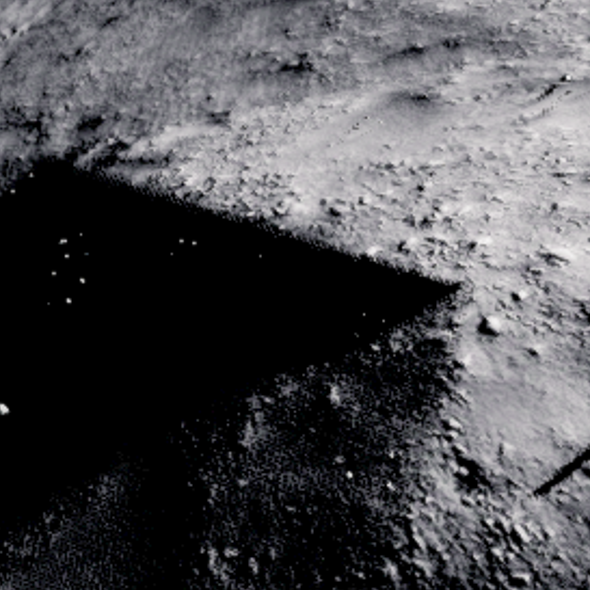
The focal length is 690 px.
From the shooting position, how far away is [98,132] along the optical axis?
859 cm

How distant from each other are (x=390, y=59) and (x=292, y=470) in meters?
5.37

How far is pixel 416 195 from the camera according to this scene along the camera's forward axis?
401 centimetres

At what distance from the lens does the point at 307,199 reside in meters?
4.45

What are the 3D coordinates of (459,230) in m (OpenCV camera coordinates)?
(0.78, -0.29, 3.46)

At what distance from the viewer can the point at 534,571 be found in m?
1.91

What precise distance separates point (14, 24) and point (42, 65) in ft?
10.3

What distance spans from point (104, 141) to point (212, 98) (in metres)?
1.38

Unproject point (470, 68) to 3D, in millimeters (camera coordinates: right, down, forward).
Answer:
(1461, -1890, 6235)

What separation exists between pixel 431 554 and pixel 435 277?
55.3 inches

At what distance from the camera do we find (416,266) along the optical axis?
3.27 metres

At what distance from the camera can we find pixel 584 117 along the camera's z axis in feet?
14.4

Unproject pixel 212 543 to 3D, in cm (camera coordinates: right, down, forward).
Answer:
(-32, 95, 254)

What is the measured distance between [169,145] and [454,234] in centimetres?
425

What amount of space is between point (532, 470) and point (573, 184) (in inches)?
74.8

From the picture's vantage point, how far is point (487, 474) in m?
2.21

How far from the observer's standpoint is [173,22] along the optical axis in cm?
1093

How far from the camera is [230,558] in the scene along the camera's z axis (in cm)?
243
